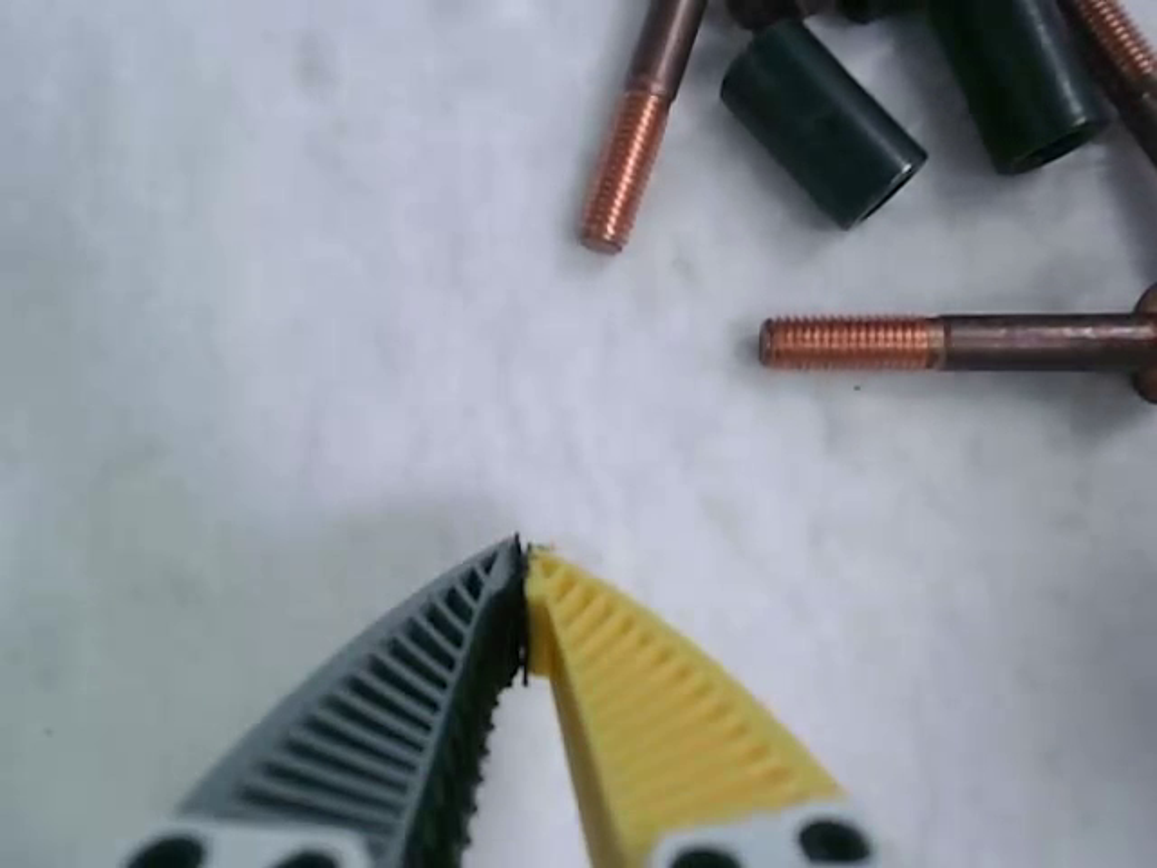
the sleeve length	0.033 metres
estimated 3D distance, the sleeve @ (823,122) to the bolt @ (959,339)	0.040 metres
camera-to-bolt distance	0.130 metres
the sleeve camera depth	0.129 metres
